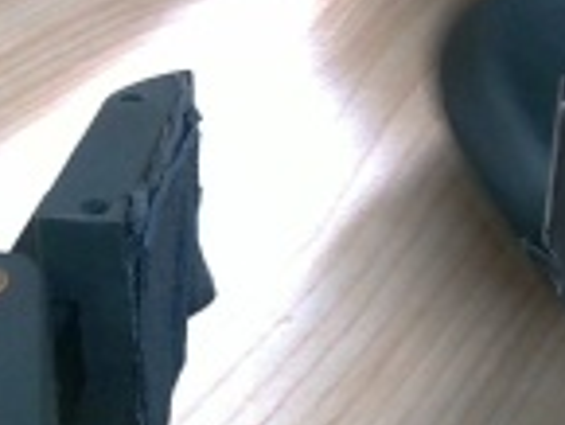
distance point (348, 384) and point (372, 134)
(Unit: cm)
6.1 cm

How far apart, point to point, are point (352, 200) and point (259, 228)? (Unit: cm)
2.4 cm

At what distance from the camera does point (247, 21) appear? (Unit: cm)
21.2 cm

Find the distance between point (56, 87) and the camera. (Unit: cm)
19.2 cm

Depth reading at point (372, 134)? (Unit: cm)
20.7 cm

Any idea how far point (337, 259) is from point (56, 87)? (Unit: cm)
7.5 cm

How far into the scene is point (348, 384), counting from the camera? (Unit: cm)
18.2 cm

